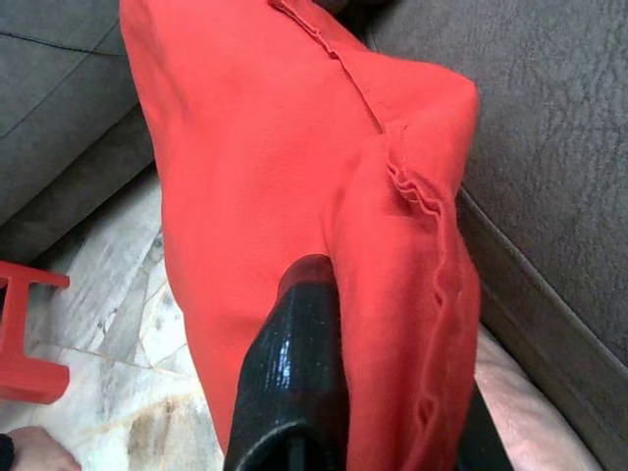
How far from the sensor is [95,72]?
713 millimetres

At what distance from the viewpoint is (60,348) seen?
0.91m

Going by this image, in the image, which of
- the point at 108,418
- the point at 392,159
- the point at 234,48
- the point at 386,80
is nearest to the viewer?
the point at 392,159

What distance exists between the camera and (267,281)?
0.12 m

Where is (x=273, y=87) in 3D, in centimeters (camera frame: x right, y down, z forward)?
(-1.3, -4.6, 13.0)

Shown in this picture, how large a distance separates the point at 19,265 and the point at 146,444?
1.818 ft

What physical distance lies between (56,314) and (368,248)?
1.13m

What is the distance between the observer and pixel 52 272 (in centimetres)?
106.3

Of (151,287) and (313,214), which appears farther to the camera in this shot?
(151,287)

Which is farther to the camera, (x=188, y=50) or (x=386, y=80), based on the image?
(x=188, y=50)

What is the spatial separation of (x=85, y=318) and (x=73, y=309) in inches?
2.55

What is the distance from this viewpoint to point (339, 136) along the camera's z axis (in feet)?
0.38

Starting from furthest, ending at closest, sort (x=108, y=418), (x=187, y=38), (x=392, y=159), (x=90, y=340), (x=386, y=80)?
1. (x=90, y=340)
2. (x=108, y=418)
3. (x=187, y=38)
4. (x=386, y=80)
5. (x=392, y=159)

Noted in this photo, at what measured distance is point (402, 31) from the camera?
18.0 centimetres

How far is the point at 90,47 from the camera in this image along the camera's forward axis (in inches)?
26.93

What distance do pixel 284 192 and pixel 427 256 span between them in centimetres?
6.6

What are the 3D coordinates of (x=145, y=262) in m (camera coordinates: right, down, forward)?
(-0.378, 0.073, 0.897)

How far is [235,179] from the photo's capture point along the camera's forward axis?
0.13 m

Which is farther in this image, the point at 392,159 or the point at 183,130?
the point at 183,130

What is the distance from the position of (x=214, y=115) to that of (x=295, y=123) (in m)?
0.04

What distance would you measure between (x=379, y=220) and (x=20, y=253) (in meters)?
1.15

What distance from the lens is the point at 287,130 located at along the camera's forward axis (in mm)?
122

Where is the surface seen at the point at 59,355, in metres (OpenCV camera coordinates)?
(-0.575, 0.285, 0.899)
